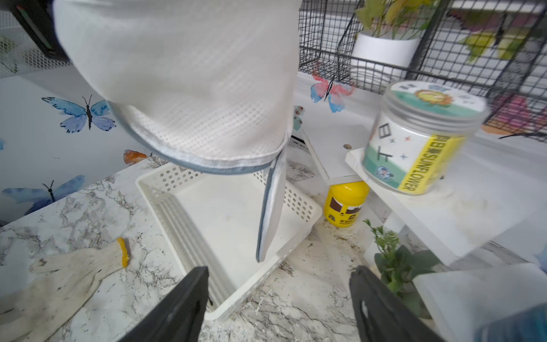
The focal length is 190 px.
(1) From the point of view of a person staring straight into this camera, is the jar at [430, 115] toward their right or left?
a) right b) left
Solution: b
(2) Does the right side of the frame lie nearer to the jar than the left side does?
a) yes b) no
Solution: a
